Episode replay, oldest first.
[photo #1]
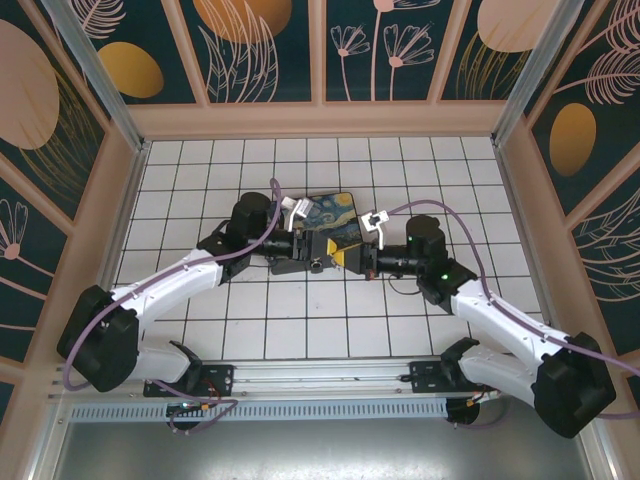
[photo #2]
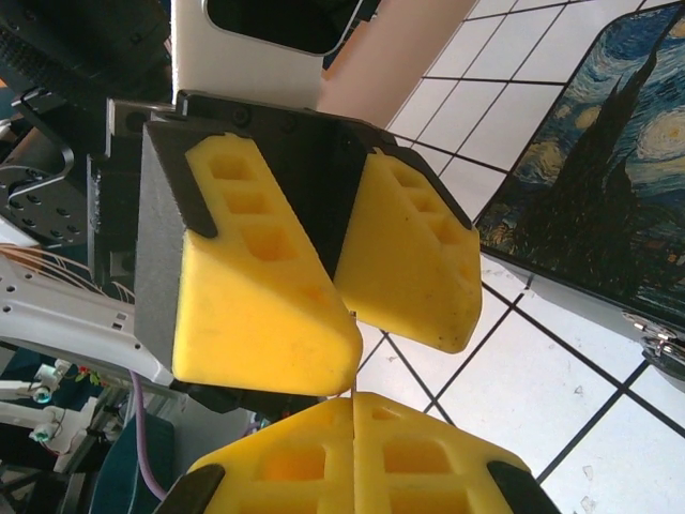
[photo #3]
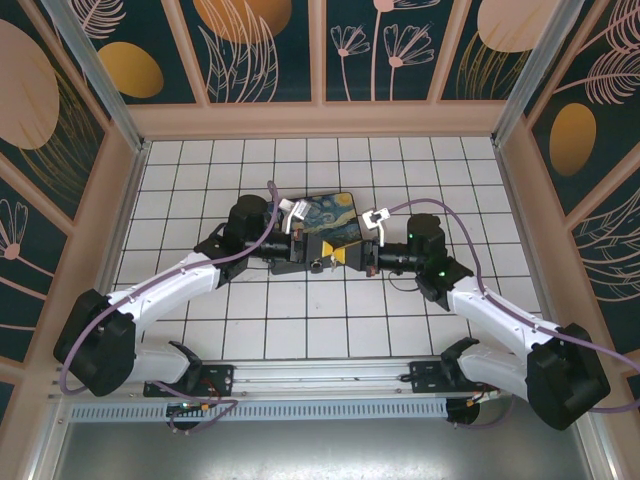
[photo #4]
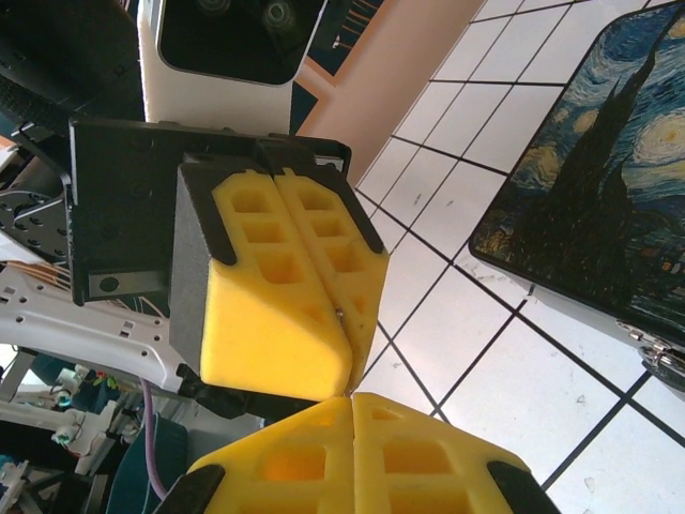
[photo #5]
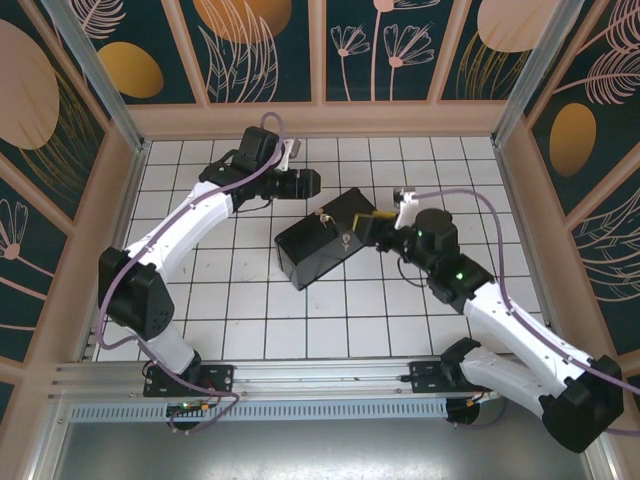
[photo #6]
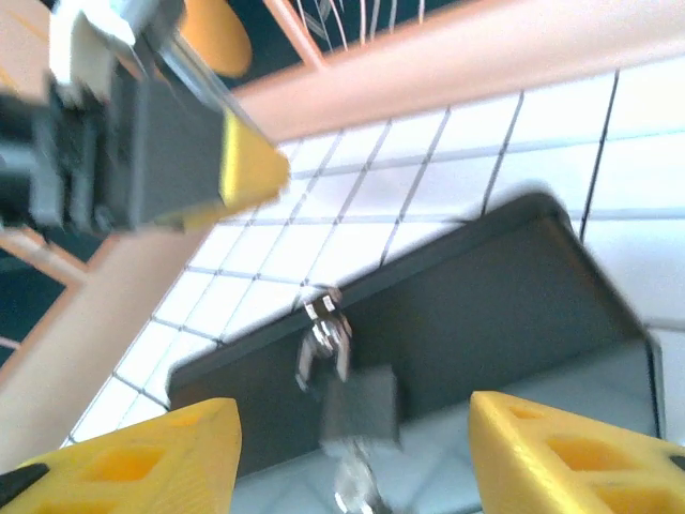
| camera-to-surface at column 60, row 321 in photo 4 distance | 38.7cm |
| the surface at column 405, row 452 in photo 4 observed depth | 7.1cm |
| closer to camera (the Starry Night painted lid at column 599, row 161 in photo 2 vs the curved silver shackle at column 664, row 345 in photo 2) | The curved silver shackle |
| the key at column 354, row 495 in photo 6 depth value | 16.0cm |
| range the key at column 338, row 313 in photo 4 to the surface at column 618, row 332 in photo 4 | 21.7cm |
